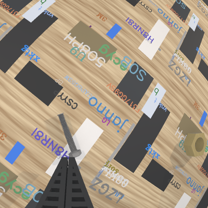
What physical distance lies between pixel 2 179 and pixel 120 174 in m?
0.107

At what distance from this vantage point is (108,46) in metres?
0.163

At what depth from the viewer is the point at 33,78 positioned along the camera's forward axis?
0.138 m

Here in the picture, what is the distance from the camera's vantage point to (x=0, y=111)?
0.125 metres

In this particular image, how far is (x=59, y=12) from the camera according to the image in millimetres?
151

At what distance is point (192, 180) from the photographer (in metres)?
0.180

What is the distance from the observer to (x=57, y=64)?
5.72 inches

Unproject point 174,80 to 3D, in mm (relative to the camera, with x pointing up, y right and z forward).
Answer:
(26, 81, 184)

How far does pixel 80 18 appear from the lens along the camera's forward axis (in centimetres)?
15.7

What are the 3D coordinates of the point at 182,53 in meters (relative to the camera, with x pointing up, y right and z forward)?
(0.062, 0.099, 0.194)

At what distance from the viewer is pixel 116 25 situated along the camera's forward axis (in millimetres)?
169

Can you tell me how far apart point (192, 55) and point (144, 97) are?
99 millimetres

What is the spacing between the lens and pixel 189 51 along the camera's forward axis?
19.9 cm

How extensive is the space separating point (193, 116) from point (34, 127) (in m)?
0.174

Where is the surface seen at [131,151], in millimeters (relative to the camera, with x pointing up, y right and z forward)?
(-45, 27, 158)
